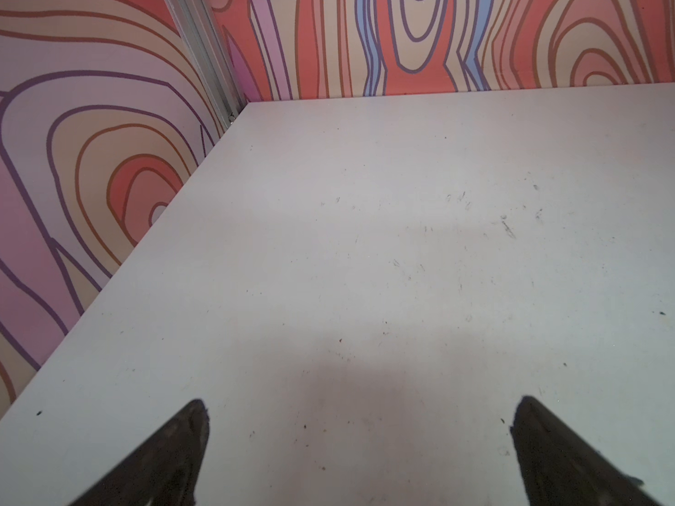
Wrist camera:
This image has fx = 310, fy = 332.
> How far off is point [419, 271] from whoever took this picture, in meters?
0.211
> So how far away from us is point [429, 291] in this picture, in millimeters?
200
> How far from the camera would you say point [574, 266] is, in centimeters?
19.1
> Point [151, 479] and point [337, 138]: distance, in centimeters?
31.3
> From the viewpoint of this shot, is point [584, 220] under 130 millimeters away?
No.
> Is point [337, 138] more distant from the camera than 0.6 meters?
No.
